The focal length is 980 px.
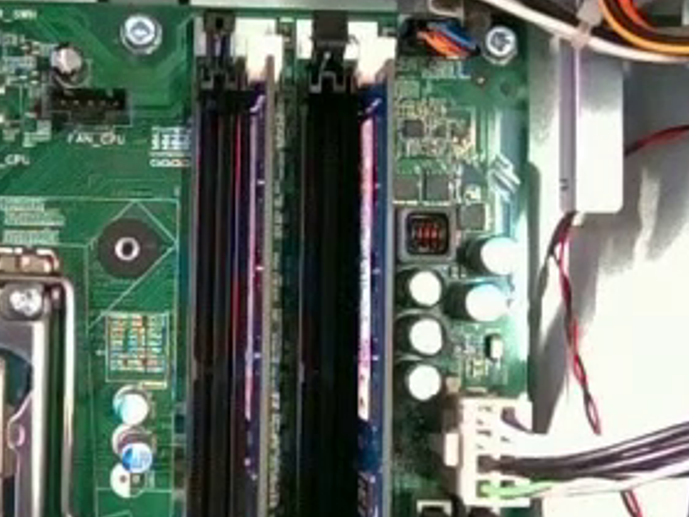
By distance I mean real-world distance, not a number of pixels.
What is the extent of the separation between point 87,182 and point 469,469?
9.1 cm

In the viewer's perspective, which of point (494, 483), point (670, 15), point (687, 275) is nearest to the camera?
point (494, 483)

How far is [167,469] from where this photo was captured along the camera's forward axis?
18.9 cm

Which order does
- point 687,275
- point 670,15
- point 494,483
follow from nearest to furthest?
point 494,483, point 670,15, point 687,275

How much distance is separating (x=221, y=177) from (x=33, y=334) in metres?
0.048

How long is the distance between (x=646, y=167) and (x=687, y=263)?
0.075 feet

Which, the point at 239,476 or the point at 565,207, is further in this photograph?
the point at 565,207

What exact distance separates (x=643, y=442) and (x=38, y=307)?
4.33 inches

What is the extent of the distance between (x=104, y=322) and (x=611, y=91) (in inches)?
4.54

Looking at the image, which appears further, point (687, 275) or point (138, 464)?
point (687, 275)

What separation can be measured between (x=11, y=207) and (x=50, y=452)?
0.161ft

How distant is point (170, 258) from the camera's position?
0.191 meters

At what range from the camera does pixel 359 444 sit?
184 mm

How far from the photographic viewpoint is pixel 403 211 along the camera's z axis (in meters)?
0.194

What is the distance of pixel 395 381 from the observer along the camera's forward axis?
0.192m

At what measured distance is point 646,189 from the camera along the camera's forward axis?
8.82 inches

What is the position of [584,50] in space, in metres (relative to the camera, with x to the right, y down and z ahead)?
(0.049, -0.043, 0.211)

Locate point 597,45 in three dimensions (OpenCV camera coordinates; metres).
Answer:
(0.048, -0.041, 0.195)

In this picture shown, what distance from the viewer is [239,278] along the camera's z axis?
190mm

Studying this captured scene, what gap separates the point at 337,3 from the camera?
0.207 metres

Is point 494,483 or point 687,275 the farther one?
point 687,275

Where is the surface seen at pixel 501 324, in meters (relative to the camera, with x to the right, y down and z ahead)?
(0.030, 0.013, 0.200)

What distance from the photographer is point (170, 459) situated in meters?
0.189
